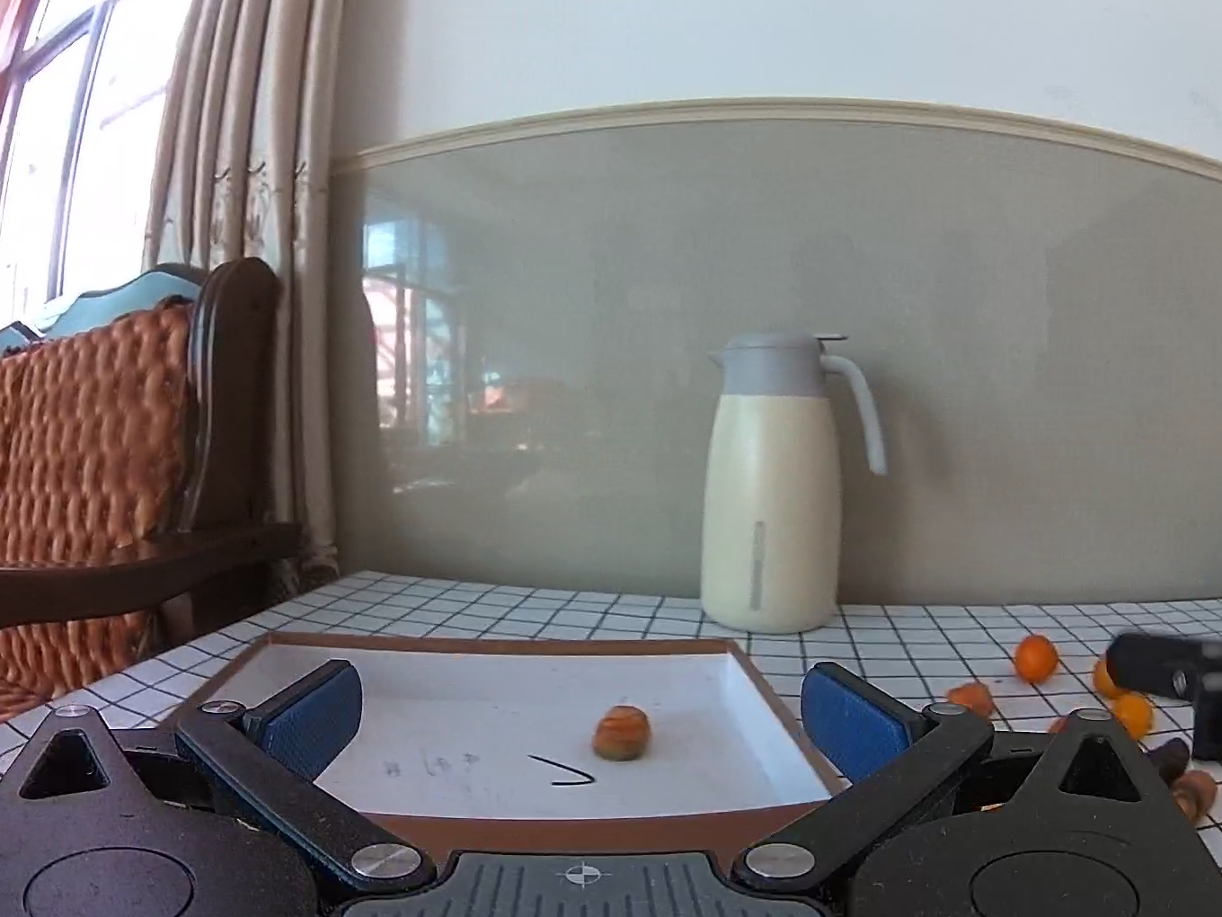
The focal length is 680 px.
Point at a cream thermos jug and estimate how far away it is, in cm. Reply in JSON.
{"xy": [774, 486], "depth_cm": 58.5}
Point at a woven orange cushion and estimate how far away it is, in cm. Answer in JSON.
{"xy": [46, 442], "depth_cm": 76.4}
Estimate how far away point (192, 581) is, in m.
0.610
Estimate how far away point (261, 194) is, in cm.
78.1
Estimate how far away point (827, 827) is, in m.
0.066
